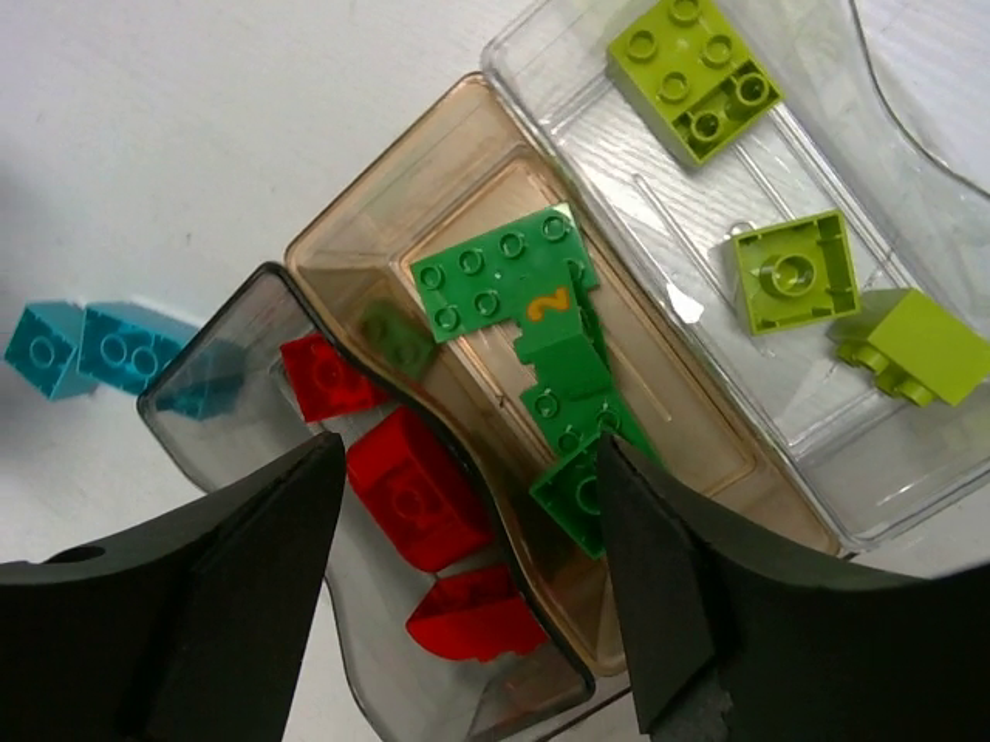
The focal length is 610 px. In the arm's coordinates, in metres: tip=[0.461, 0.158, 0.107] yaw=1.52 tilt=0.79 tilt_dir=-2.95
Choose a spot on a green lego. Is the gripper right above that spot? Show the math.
Green lego: pixel (682, 68)
Spot straight below the gripper: (525, 401)
Offset right in the picture: about 0.050 m
Offset up in the picture: about 0.107 m
Picture right, in the arm's axes = (cos(yaw), sin(yaw)) = (cos(1.52), sin(1.52)) = (0.051, 0.999)
Picture up, in the arm's axes = (-sin(yaw), cos(yaw)) = (-0.999, 0.051)
Move = offset right * picture right + offset up * picture up = 0.050 * (0.051, 0.999) + 0.107 * (-0.999, 0.051) = (-0.104, 0.055) m
Target = tip + move = (0.461, 0.158) + (-0.104, 0.055) = (0.357, 0.213) m
Length of the move = sqrt((-0.104)^2 + 0.055^2) = 0.118 m
Lined up (within 0.02 m)? 0.118 >= 0.02, so no
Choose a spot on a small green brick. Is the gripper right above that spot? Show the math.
Small green brick: pixel (795, 263)
Spot straight below the gripper: (525, 401)
Offset right in the picture: about 0.086 m
Offset up in the picture: about 0.048 m
Picture right, in the arm's axes = (cos(yaw), sin(yaw)) = (cos(1.52), sin(1.52)) = (0.051, 0.999)
Picture up, in the arm's axes = (-sin(yaw), cos(yaw)) = (-0.999, 0.051)
Move = offset right * picture right + offset up * picture up = 0.086 * (0.051, 0.999) + 0.048 * (-0.999, 0.051) = (-0.044, 0.088) m
Target = tip + move = (0.461, 0.158) + (-0.044, 0.088) = (0.417, 0.246) m
Length of the move = sqrt((-0.044)^2 + 0.088^2) = 0.098 m
Lined up (within 0.02 m)? 0.098 >= 0.02, so no
